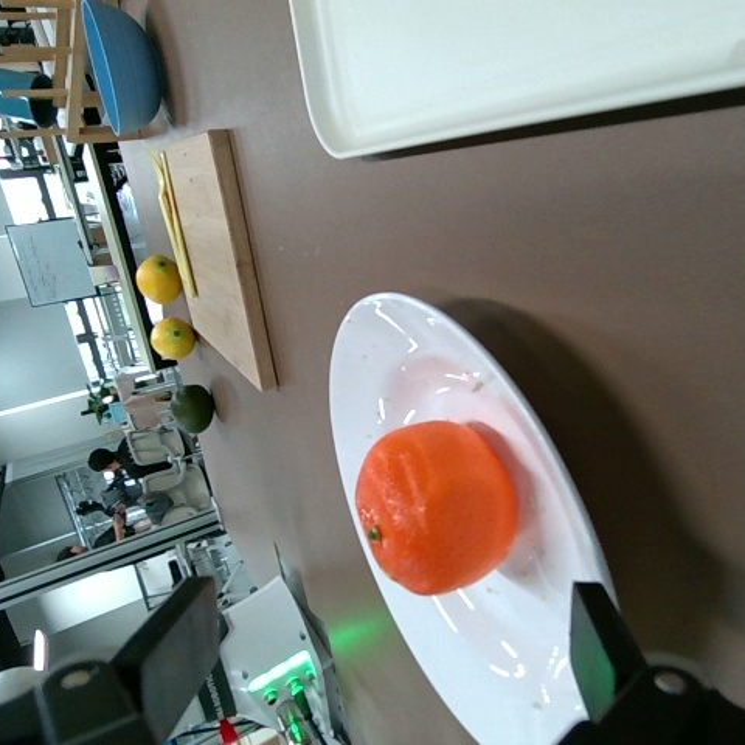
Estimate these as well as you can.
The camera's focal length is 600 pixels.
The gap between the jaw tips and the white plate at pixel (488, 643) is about 14.9 centimeters.
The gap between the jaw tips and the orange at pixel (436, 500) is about 6.4 centimeters.
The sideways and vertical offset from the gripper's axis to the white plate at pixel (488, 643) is 3.6 centimeters right and 8.5 centimeters down.
